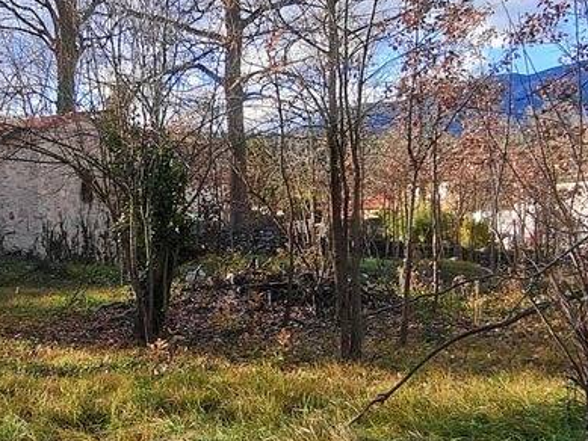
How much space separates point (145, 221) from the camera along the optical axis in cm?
722

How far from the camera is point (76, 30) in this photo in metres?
7.57

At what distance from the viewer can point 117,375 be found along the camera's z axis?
547 centimetres

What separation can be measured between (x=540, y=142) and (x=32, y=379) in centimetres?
378

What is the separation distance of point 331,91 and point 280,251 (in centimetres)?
471

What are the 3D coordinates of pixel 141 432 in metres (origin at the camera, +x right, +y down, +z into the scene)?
(-0.87, 1.21, 4.05)

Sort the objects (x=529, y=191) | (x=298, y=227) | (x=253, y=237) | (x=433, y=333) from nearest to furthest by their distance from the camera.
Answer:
(x=529, y=191) < (x=433, y=333) < (x=298, y=227) < (x=253, y=237)

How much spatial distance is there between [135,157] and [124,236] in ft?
2.89

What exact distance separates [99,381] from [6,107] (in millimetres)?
5430

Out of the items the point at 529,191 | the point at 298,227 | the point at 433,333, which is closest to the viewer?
the point at 529,191

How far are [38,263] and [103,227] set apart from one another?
146 centimetres

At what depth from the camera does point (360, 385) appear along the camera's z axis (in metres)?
5.08

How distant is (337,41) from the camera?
235 inches

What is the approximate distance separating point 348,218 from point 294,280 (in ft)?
8.01

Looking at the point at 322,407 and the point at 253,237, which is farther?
the point at 253,237

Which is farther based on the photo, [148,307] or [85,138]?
[85,138]

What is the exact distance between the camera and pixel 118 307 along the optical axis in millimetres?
9112

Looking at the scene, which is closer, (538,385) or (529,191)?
(529,191)

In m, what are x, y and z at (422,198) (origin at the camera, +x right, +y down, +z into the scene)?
(1.67, -0.30, 9.96)

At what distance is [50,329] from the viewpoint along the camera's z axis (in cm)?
793

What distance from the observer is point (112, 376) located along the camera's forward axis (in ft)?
17.6

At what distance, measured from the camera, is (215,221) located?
11336mm

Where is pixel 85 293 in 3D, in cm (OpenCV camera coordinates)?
(-314, 111, 1053)
